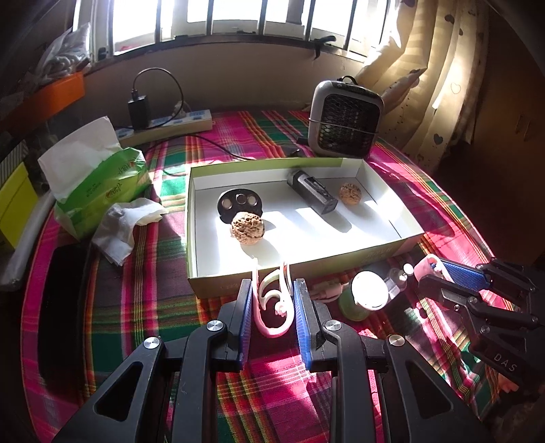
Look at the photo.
The black round disc at (240, 203) further away than the white lid at (370, 290)? (Y/N) Answer: Y
Camera-to-fan heater at (344, 119) range (millimetres)? Answer: 279 mm
whether the surface at (197, 241) is farther from the viewer than the surface at (208, 336)
(Y/N) Answer: Y
